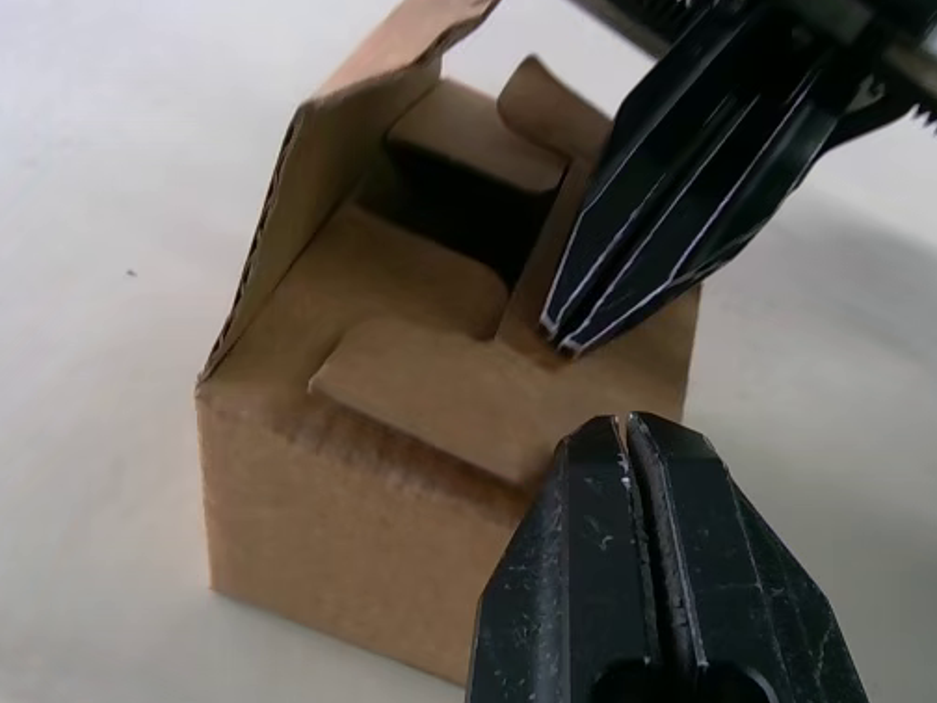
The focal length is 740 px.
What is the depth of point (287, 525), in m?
0.108
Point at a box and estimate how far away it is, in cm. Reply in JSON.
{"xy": [387, 404], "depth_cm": 9.6}
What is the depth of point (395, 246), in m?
0.116
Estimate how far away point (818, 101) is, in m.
0.128
